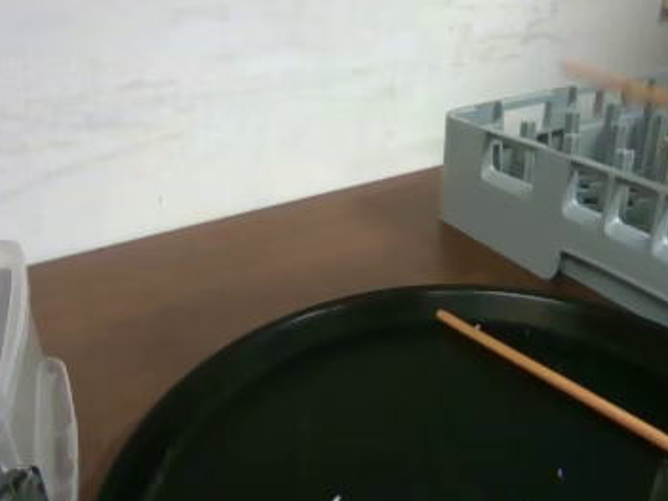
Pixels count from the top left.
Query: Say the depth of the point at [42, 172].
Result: ~559mm
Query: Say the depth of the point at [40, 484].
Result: ~95mm
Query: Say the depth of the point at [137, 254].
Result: ~586mm
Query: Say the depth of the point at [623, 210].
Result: ~421mm
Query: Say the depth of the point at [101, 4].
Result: ~533mm
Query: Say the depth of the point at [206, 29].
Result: ~577mm
